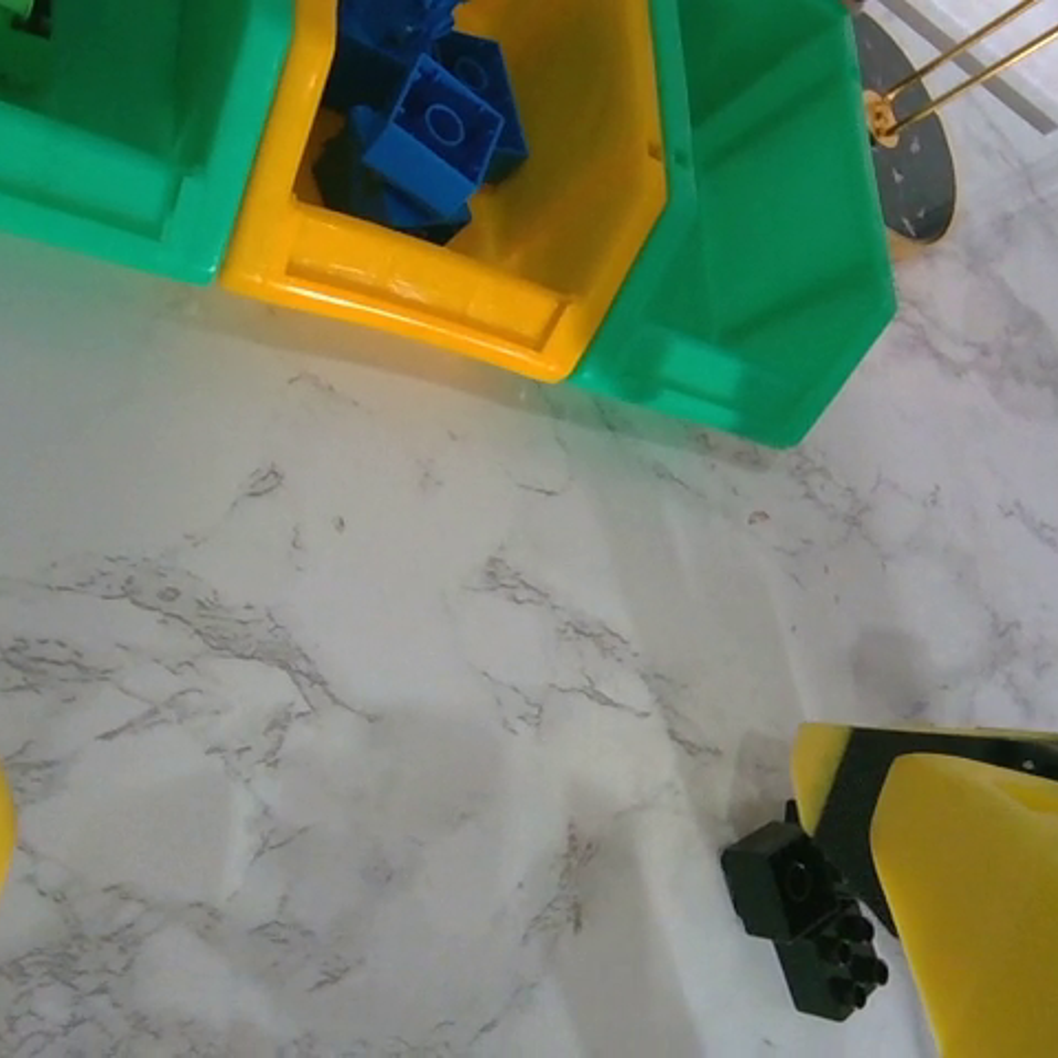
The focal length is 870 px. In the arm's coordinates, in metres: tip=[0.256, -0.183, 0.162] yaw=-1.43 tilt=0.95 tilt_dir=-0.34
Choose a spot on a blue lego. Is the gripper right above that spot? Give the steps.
Blue lego: pixel (433, 148)
Going straight down, the gripper lands at: (115, 781)
Error right in the image ≈ 0.057 m
Error up in the image ≈ 0.179 m
Image right, in the arm's axes = (cos(yaw), sin(yaw)) = (cos(-1.43), sin(-1.43)) = (0.140, -0.990)
Image up, in the arm's axes = (-sin(yaw), cos(yaw)) = (0.990, 0.140)
Move = error right × image right + error up × image up = 0.057 × (0.140, -0.990) + 0.179 × (0.990, 0.140) = (0.185, -0.031) m
Target = tip + move = (0.256, -0.183) + (0.185, -0.031) = (0.441, -0.214) m
Distance to move = √(0.185² + (-0.031)²) = 0.188 m
Lined up (within 0.02 m)? 0.188 ≥ 0.02, so no
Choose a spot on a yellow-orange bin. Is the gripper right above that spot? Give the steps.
Yellow-orange bin: pixel (516, 296)
Going straight down, the gripper lands at: (115, 781)
Error right in the image ≈ 0.093 m
Error up in the image ≈ 0.146 m
Image right, in the arm's axes = (cos(yaw), sin(yaw)) = (cos(-1.43), sin(-1.43)) = (0.140, -0.990)
Image up, in the arm's axes = (-sin(yaw), cos(yaw)) = (0.990, 0.140)
Move = error right × image right + error up × image up = 0.093 × (0.140, -0.990) + 0.146 × (0.990, 0.140) = (0.158, -0.072) m
Target = tip + move = (0.256, -0.183) + (0.158, -0.072) = (0.414, -0.255) m
Distance to move = √(0.158² + (-0.072)²) = 0.174 m
Lined up (within 0.02 m)? 0.174 ≥ 0.02, so no
